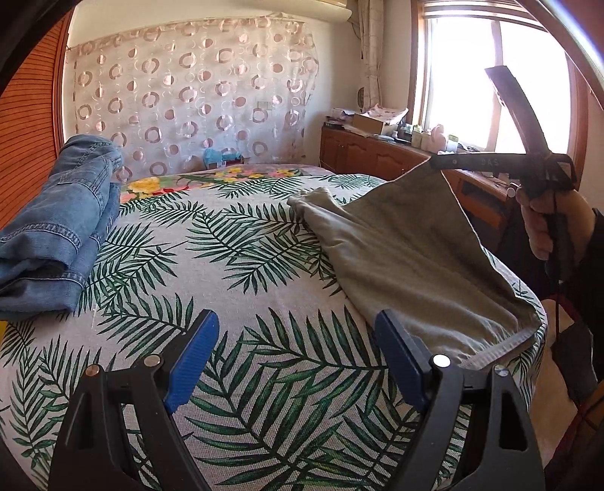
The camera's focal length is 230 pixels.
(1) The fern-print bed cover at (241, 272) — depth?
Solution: 8.5 inches.
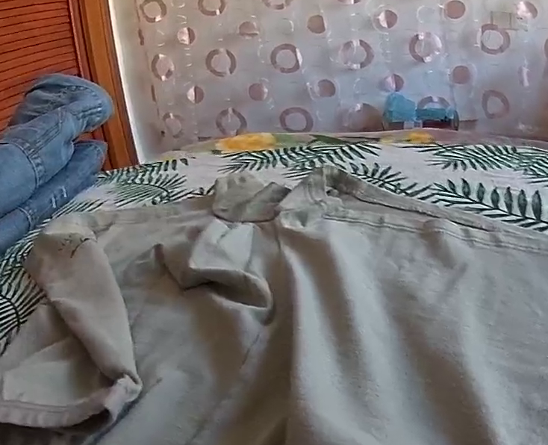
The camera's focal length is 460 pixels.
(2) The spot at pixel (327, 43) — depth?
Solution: 80.9 inches.
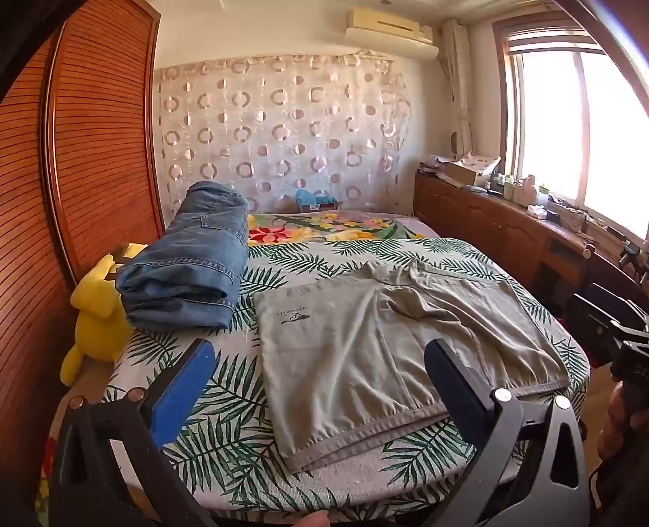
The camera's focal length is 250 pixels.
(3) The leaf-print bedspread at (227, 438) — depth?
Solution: 7.0 inches.
